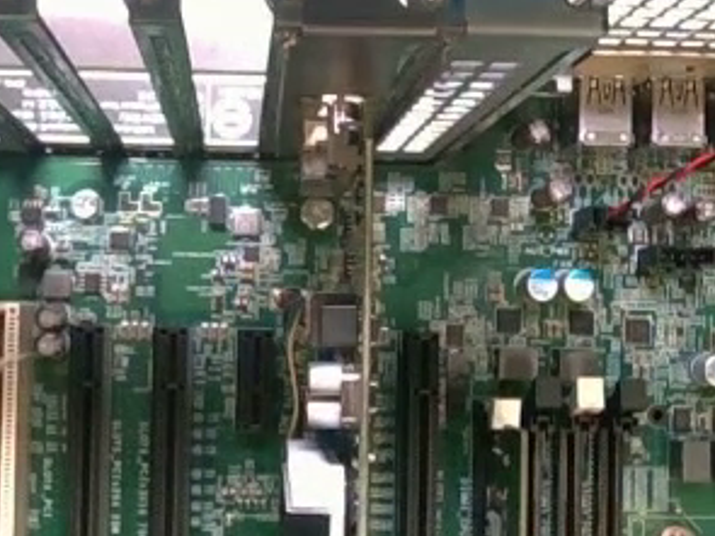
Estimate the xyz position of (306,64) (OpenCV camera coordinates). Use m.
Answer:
(-0.008, -0.033, 0.155)

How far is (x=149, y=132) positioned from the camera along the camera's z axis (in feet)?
0.711

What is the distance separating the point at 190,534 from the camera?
0.767 ft

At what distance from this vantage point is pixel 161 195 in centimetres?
23.8

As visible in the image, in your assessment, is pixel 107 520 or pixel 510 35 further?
pixel 107 520

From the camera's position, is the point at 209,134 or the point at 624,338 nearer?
the point at 209,134

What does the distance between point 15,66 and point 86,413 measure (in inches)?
3.79

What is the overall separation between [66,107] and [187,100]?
0.088 feet

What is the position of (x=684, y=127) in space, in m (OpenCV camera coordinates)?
(0.078, -0.034, 0.239)

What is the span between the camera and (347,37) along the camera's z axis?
138 mm

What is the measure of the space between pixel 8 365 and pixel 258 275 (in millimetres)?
65

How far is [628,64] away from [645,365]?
76 mm

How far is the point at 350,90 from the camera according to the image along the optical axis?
173 mm

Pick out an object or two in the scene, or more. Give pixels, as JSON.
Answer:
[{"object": "gpu", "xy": [333, 394]}]

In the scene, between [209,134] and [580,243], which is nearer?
[209,134]

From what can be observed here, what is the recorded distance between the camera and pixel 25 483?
22.5 cm

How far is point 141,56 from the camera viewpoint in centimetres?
15.9

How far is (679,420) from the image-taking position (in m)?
0.250
